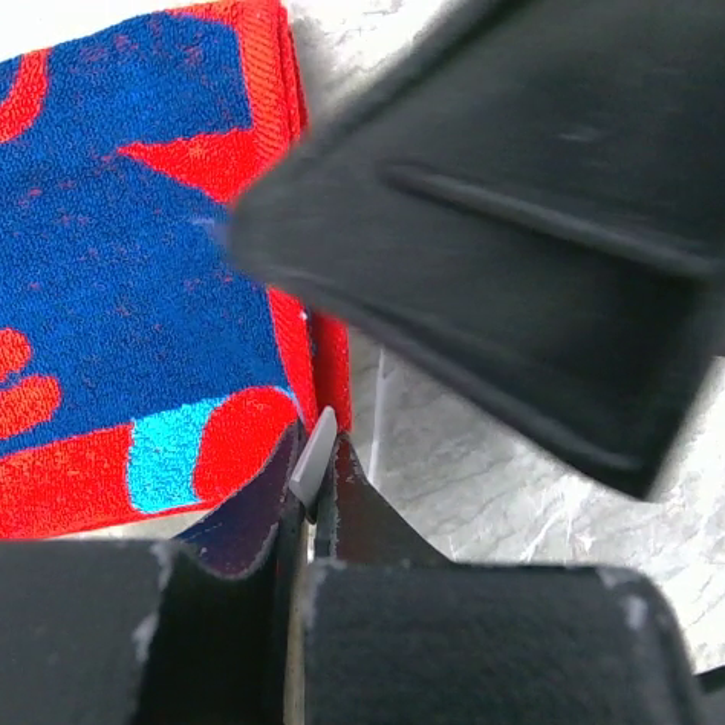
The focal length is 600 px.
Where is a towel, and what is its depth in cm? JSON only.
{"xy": [75, 370], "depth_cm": 17.8}
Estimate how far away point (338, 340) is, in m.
0.18
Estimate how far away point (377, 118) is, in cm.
8.4
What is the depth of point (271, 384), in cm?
18.2
